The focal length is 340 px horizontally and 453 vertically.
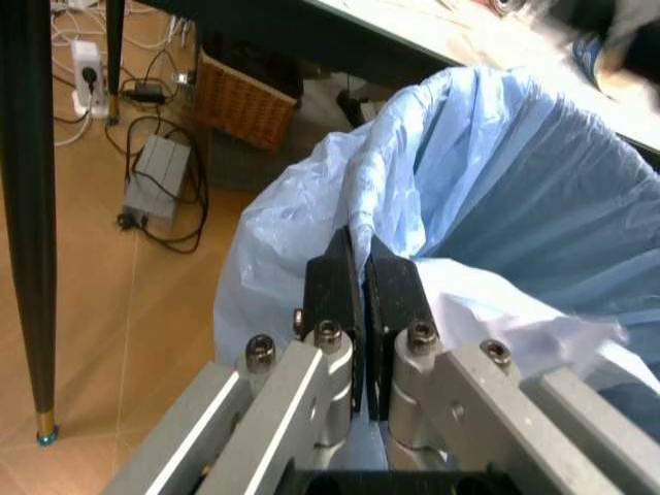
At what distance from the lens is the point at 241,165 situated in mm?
1132

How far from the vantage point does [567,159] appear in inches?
8.05

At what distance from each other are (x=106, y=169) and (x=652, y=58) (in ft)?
3.973

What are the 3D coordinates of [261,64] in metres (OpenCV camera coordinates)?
(-0.213, -0.453, 1.071)

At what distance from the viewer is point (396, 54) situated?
0.312m

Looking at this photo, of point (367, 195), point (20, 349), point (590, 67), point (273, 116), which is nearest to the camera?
point (367, 195)

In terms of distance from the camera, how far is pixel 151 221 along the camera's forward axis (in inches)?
38.64

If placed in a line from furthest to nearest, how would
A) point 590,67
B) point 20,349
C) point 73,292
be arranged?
1. point 73,292
2. point 20,349
3. point 590,67

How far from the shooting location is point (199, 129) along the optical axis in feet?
4.114

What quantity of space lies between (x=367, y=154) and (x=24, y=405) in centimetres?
88.1

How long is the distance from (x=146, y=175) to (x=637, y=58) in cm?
109.2

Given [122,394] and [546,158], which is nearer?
[546,158]

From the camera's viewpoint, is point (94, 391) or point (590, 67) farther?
point (94, 391)

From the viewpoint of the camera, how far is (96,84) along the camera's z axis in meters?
1.036

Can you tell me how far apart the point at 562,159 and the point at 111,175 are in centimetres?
115.2

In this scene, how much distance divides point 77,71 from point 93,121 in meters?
0.117

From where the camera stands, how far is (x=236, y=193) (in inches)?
46.17

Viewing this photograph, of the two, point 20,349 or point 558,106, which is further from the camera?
point 20,349

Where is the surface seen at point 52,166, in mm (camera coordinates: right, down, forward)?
(-320, -74, 381)

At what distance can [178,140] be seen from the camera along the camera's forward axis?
3.889 feet

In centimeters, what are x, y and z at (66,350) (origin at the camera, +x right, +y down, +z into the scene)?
(-60.1, 17.1, 75.7)

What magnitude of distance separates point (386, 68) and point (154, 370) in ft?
2.516

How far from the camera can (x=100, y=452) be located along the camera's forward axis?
2.275 ft
